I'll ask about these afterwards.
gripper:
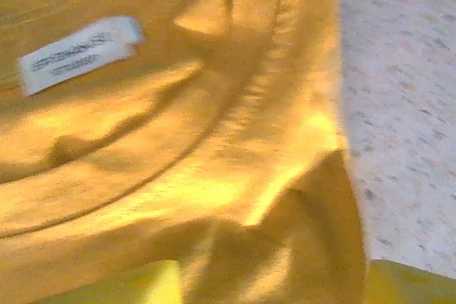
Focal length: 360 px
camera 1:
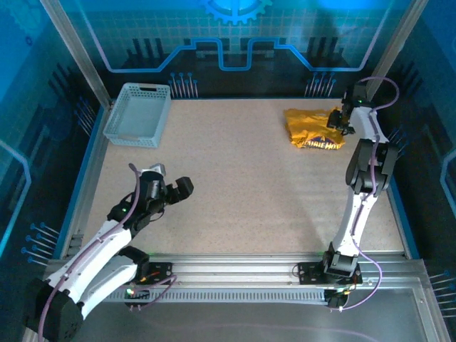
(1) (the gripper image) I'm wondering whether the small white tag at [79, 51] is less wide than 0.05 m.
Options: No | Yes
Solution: Yes
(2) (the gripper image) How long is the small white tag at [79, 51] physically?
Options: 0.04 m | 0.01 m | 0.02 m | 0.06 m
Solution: 0.06 m
